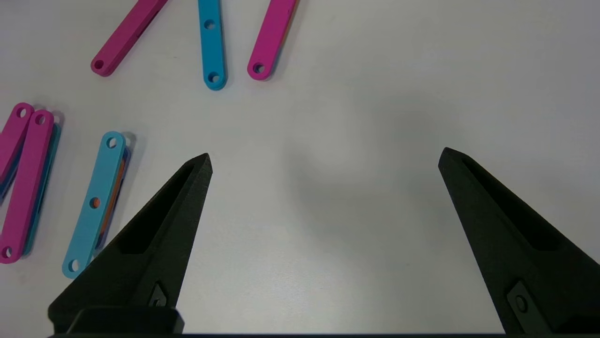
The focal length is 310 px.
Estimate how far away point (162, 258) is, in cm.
8.2
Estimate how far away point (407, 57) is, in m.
0.243
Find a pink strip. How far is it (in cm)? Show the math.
Pixel: (284, 14)
Edges: (259, 33), (283, 42)
Apparent size = √((283 - 259)² + (42 - 33)²) = 26 px
True size ≈ 2.1 cm
Distance from the camera = focal length × true size / apparent size = 310 × 2.1 / 26 = 25.0 cm
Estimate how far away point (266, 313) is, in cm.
22.1
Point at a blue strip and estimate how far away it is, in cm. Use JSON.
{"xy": [86, 234], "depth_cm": 23.7}
